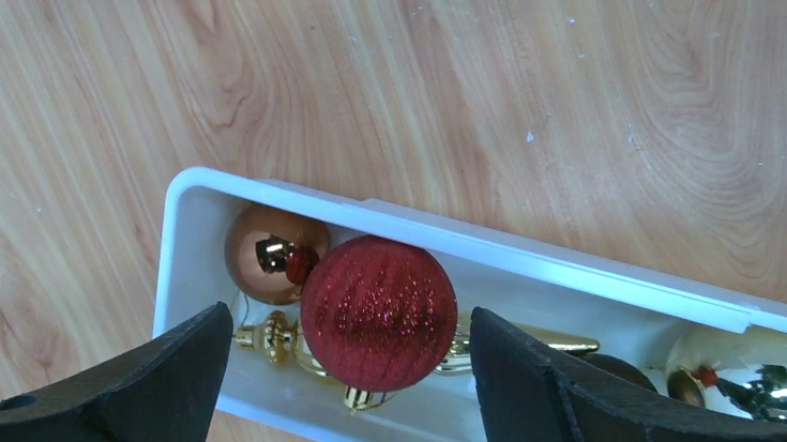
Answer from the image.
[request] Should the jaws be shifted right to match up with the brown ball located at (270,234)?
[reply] no
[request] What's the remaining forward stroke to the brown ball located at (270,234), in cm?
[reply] 4.8
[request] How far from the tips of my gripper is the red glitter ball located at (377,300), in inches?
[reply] 0.5
